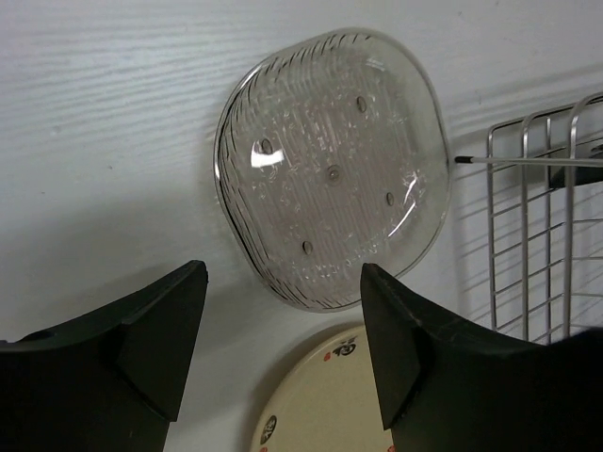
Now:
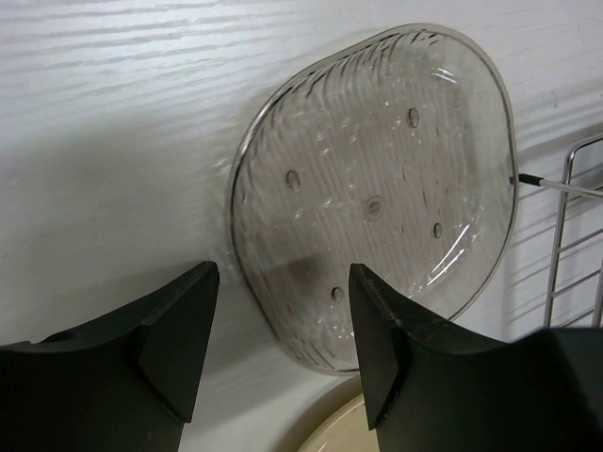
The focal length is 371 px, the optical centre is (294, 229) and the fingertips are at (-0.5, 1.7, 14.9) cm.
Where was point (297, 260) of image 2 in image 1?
[273, 214]
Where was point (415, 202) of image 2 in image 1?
[368, 174]
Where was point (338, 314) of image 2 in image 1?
[309, 265]
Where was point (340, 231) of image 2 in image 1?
[307, 192]
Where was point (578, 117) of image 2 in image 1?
[501, 113]
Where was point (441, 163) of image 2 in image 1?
[388, 143]
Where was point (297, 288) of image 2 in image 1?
[274, 238]
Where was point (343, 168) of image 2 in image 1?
[307, 140]
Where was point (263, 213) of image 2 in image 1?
[243, 171]
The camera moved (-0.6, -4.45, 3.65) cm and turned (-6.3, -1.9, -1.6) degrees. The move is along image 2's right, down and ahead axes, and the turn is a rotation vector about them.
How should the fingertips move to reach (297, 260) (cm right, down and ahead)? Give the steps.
In image 1: (273, 214)
Lens distortion: small
Without the rotation = (273, 214) rotated by (6.3, 1.9, 1.6) degrees = (286, 172)
Disparity in y = 172 - 260 = -88 px
Pixels from centre = 172 - 229 = -57 px
Depth = (focal length × move down - pixels from centre × move ahead) / disparity = (371 × (-4.45) - (-57) × 3.65) / (-88) = (-1650.95 - (-208.05)) / (-88) = -1442.9 / (-88) = 16.4 cm
Right of the camera = (x - centre x) × depth / focal length = (297 - 294) × 16.4 / 371 = 0.1 cm
Down from the camera = (y - centre y) × depth / focal length = (260 - 229) × 16.4 / 371 = 1.4 cm
Offset = (right, down, depth) - fingertips = (0.1, 1.4, 16.4) - (-0.5, 1.7, 14.9) = (0.6, -0.3, 1.5) cm
If I closed now, would that point be between the fingertips? maybe
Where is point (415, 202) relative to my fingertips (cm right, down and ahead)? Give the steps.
In image 1: (368, 174)
Lens distortion: small
Without the rotation = (368, 174) rotated by (6.3, 1.9, 1.6) degrees = (385, 133)
Disparity in y = 133 - 202 = -69 px
Pixels from centre = 133 - 229 = -96 px
Depth = (focal length × move down - pixels from centre × move ahead) / disparity = (371 × (-4.45) - (-96) × 3.65) / (-69) = (-1650.95 - (-350.4)) / (-69) = -1300.55 / (-69) = 18.8 cm
Right of the camera = (x - centre x) × depth / focal length = (415 - 294) × 18.8 / 371 = 6.1 cm
Down from the camera = (y - centre y) × depth / focal length = (202 - 229) × 18.8 / 371 = -1.4 cm
Offset = (right, down, depth) - fingertips = (6.1, -1.4, 18.8) - (-0.5, 1.7, 14.9) = (6.6, -3.1, 3.9) cm
If I closed now, would that point be between the fingertips? no
